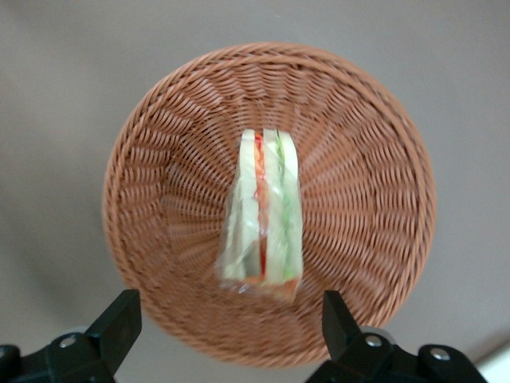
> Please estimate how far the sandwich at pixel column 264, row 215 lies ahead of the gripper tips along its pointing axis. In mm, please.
around 64 mm
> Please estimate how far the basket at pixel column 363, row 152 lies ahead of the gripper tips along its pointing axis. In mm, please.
around 147 mm
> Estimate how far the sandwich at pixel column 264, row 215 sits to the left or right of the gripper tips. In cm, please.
1.8 cm to the right
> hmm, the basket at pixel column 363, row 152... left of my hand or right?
right
